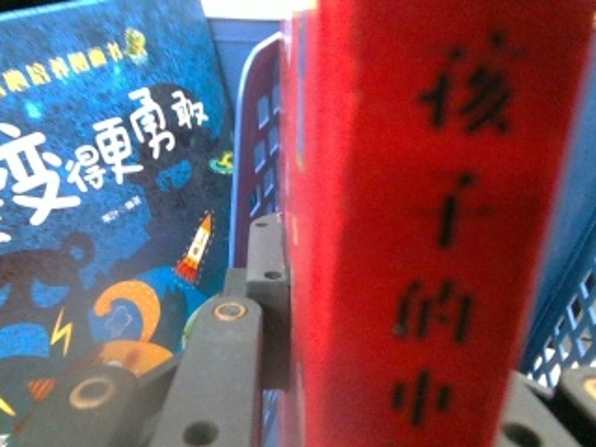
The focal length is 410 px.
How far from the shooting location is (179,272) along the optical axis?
0.757 ft

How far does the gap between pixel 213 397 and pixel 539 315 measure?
26.2 cm

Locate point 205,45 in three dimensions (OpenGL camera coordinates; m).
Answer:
(-0.054, 0.104, -0.233)

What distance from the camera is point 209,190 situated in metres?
0.243

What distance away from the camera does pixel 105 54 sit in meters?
0.181

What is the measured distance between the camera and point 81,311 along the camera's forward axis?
0.182m

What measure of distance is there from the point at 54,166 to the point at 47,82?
3.5 centimetres

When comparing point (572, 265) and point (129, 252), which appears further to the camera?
point (572, 265)

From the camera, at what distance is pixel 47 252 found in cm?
16.7

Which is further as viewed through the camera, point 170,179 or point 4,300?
point 170,179

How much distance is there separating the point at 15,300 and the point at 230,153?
5.66 inches

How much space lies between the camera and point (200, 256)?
24.3 centimetres

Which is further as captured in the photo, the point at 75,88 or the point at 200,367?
the point at 75,88

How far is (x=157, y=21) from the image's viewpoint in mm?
204

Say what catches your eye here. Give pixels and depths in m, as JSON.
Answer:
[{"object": "blue book", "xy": [43, 215], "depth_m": 0.164}]

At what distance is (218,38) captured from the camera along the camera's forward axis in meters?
0.239

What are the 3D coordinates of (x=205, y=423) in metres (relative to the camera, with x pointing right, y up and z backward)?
(-0.012, -0.026, -0.052)
